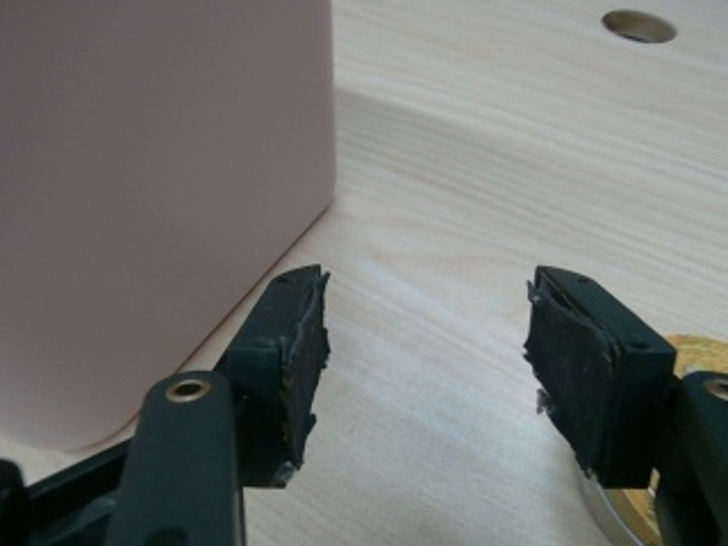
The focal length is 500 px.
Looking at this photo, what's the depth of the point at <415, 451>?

15.0 centimeters.

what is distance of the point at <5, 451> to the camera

14.9 centimeters.

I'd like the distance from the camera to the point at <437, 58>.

29.9 centimeters.

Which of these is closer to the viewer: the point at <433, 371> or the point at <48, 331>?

The point at <48, 331>.

